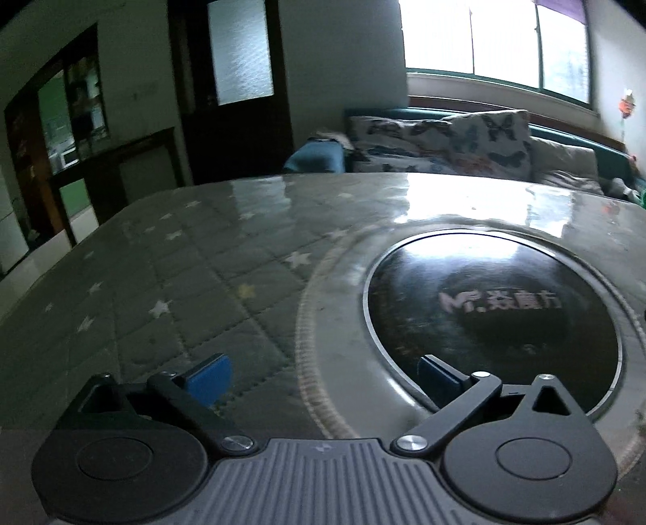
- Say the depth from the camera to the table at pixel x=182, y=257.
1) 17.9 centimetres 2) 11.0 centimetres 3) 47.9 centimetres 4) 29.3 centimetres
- 4)
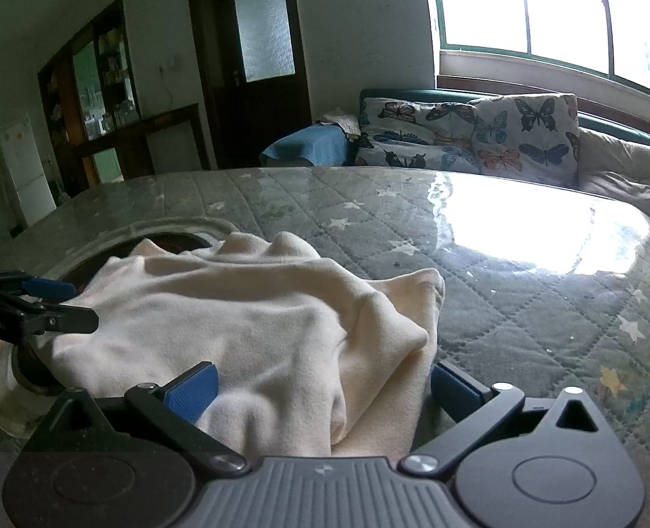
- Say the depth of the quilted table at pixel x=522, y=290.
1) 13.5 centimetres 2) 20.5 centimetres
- 2)
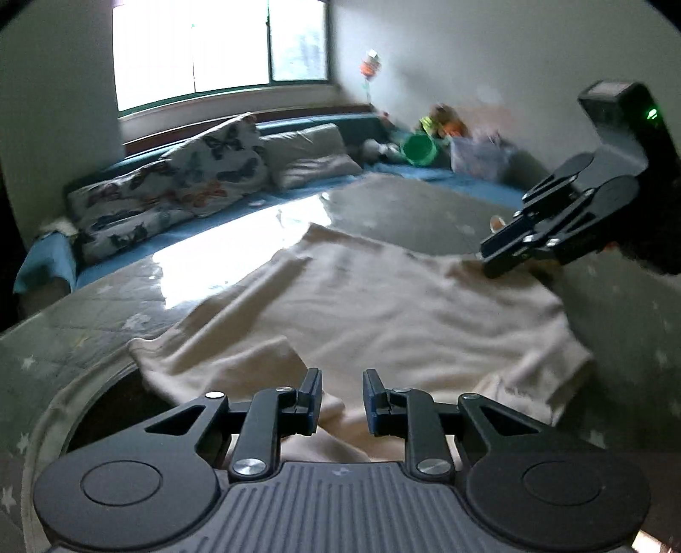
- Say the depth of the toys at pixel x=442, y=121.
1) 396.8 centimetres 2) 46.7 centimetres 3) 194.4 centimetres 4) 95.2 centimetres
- 3)
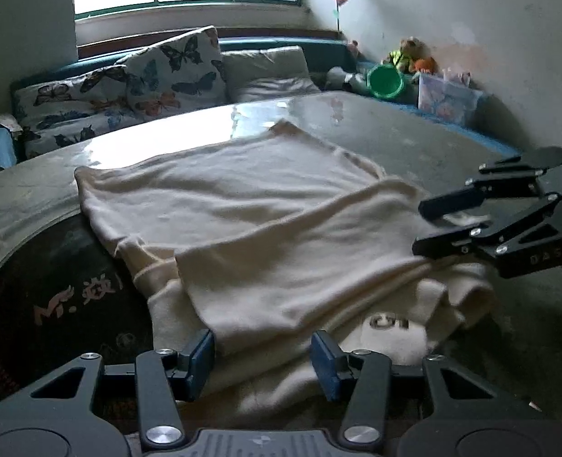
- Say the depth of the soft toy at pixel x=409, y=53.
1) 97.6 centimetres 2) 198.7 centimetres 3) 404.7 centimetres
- 2)
